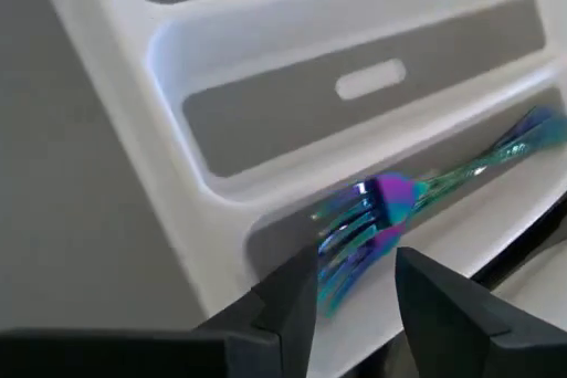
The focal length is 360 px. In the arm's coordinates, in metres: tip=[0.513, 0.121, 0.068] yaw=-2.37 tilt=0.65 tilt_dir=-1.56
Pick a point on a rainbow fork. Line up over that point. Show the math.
Rainbow fork: pixel (401, 216)
Where the gripper would land: (287, 258)
Error right in the picture: about 0.053 m
Error up in the picture: about 0.018 m
Picture right, in the arm's axes = (cos(yaw), sin(yaw)) = (cos(-2.37), sin(-2.37)) = (-0.717, -0.697)
Picture up, in the arm's axes = (-sin(yaw), cos(yaw)) = (0.697, -0.717)
Move = error right * picture right + error up * picture up = 0.053 * (-0.717, -0.697) + 0.018 * (0.697, -0.717) = (-0.025, -0.050) m
Target = tip + move = (0.513, 0.121) + (-0.025, -0.050) = (0.488, 0.071) m
Length of the move = sqrt((-0.025)^2 + (-0.050)^2) = 0.056 m
Already lined up (within 0.02 m)? 0.056 >= 0.02, so no
